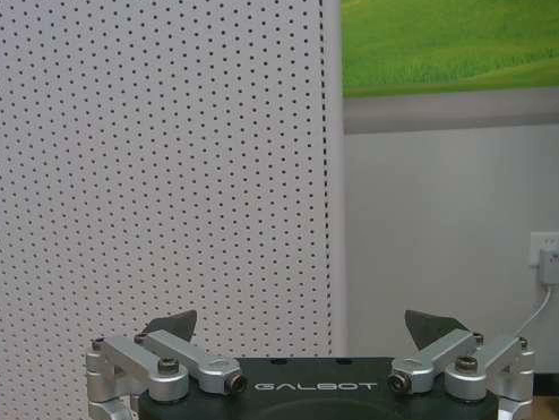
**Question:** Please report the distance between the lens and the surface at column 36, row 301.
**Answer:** Around 640 mm.

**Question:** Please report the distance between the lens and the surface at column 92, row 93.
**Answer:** Around 587 mm.

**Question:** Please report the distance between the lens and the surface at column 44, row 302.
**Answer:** Around 639 mm.

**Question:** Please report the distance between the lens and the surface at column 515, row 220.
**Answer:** Around 1077 mm.

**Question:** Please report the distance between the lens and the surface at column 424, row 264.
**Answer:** Around 1115 mm.

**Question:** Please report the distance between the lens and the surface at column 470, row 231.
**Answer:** Around 1091 mm.

